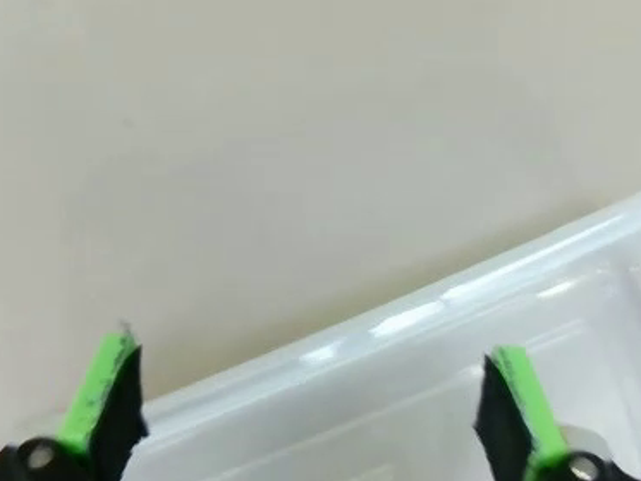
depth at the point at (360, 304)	250 millimetres
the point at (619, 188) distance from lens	245 millimetres
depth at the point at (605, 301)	244 millimetres
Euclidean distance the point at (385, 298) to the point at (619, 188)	110 millimetres
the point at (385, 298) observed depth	249 millimetres
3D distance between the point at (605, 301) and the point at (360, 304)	104 millimetres
